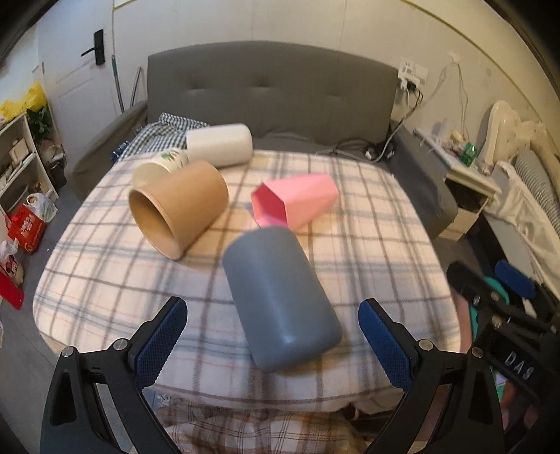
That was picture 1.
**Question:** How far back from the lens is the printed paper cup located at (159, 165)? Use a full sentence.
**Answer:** The scene depth at the printed paper cup located at (159, 165) is 0.232 m.

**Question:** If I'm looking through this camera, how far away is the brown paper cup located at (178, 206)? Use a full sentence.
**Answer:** Relative to the camera, the brown paper cup located at (178, 206) sits at a depth of 0.181 m.

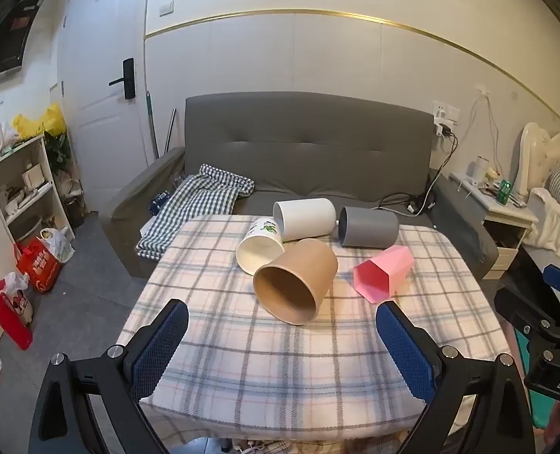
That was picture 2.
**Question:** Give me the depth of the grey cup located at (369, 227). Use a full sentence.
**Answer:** The estimated depth of the grey cup located at (369, 227) from the camera is 0.377 m.

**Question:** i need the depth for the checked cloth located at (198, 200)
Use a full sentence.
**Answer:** The distance between the lens and the checked cloth located at (198, 200) is 0.843 m.

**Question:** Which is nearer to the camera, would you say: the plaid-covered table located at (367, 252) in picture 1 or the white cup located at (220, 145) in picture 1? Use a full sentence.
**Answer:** When the plaid-covered table located at (367, 252) in picture 1 and the white cup located at (220, 145) in picture 1 are compared by distance to the camera, the closer is the plaid-covered table.

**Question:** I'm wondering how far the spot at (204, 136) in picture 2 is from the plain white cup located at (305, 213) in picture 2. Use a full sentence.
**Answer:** The segment joining the plain white cup located at (305, 213) in picture 2 and the spot at (204, 136) in picture 2 has a length of 0.807 m.

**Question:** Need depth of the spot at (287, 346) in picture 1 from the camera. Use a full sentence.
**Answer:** Measured from the camera, the spot at (287, 346) in picture 1 is 0.118 m away.

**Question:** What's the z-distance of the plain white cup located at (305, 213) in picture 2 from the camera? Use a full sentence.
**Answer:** The plain white cup located at (305, 213) in picture 2 sits 0.396 m from the camera.

